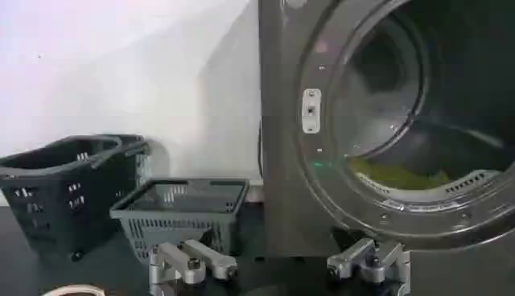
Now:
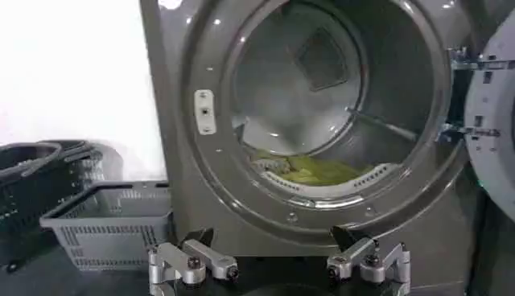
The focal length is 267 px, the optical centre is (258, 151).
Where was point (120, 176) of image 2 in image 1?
[167, 172]
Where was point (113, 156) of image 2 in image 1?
[161, 152]
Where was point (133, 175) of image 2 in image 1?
[179, 171]
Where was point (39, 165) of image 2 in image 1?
[105, 158]
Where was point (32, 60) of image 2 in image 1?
[92, 56]
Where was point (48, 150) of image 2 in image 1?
[105, 143]
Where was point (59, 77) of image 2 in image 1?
[116, 73]
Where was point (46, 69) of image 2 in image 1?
[104, 65]
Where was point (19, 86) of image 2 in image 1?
[78, 81]
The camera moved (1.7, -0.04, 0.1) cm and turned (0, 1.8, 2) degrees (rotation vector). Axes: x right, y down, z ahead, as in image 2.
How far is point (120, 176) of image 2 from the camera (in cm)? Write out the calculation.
Match in image 1: (167, 172)
Lens distortion: small
Corrected for the turn = (167, 172) rotated by (0, -1.8, -2) degrees = (158, 176)
Parallax in x = 158 − 120 = 38 px
Pixels from centre = 158 − 258 = -100 px
Depth = (focal length × move right − pixels from centre × move ahead) / parallax = (267 × 1.7 − (-100) × 0.1) / 38 = (453.9 − (-10)) / 38 = 463.9 / 38 = 12.2 cm
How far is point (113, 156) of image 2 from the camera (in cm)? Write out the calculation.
Match in image 1: (161, 152)
Lens distortion: small
Corrected for the turn = (161, 152) rotated by (0, -1.8, -2) degrees = (151, 156)
Parallax in x = 151 − 113 = 38 px
Pixels from centre = 151 − 258 = -107 px
Depth = (focal length × move right − pixels from centre × move ahead) / parallax = (267 × 1.7 − (-107) × 0.1) / 38 = (453.9 − (-10.7)) / 38 = 464.6 / 38 = 12.2 cm
